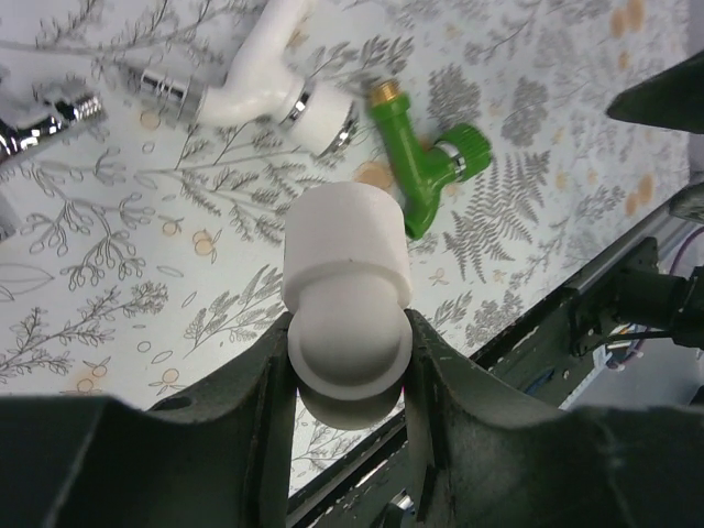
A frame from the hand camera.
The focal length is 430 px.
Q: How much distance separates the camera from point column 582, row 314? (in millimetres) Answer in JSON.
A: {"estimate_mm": 465}
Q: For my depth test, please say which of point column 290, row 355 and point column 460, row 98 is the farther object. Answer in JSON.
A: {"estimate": "point column 460, row 98"}
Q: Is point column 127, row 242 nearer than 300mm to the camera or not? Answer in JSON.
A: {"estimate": true}
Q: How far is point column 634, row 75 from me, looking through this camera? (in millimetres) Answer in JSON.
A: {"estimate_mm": 480}
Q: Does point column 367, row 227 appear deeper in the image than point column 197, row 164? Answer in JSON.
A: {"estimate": false}
